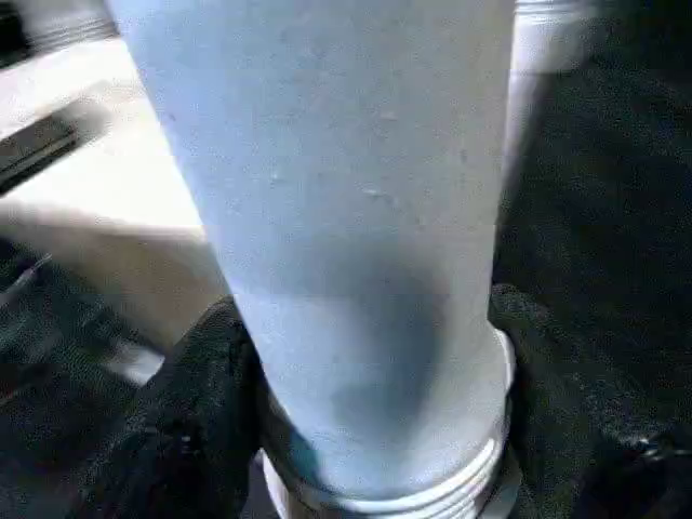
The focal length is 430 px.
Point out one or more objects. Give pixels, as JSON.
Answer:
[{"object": "socket", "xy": [378, 492]}]

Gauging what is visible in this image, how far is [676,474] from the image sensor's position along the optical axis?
0.178 feet
